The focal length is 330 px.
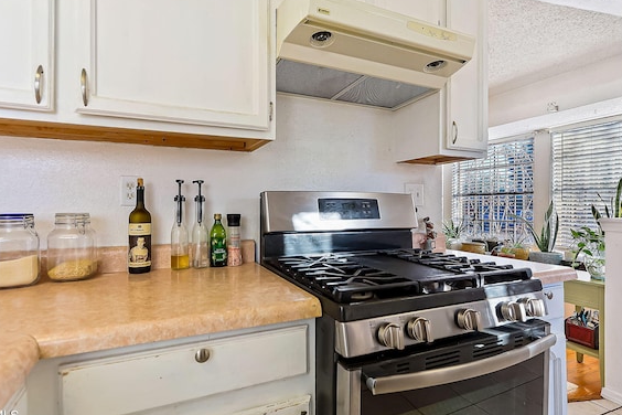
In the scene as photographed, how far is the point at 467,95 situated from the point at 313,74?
2.53 feet

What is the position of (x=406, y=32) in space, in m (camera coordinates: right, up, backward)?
(0.33, 0.60, -1.14)

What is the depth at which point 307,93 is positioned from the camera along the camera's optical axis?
1.55 meters

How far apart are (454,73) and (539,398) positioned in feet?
4.19

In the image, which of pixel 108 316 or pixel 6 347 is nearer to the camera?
pixel 6 347

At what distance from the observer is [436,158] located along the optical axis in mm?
1758

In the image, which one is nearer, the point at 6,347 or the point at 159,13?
the point at 6,347

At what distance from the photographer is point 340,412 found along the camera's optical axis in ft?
2.70

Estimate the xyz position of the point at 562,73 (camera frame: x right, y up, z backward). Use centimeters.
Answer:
(257, 137, -348)

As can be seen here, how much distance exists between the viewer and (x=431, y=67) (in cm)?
136

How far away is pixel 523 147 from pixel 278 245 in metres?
4.23

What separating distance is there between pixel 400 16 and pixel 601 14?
2.35 m

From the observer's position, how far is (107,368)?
670 millimetres

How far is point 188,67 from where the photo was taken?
40.7 inches

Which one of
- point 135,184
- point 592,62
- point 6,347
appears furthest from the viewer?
point 592,62

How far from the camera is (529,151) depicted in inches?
168

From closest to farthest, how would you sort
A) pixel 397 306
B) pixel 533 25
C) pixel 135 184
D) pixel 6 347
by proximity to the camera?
pixel 6 347
pixel 397 306
pixel 135 184
pixel 533 25

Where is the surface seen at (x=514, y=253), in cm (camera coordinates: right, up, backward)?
(180, -40, -304)

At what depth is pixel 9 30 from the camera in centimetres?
83

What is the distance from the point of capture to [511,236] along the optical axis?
4.45m

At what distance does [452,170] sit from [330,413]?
5.12 meters

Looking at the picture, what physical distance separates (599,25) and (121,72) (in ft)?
11.2

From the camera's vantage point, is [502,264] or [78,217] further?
[502,264]
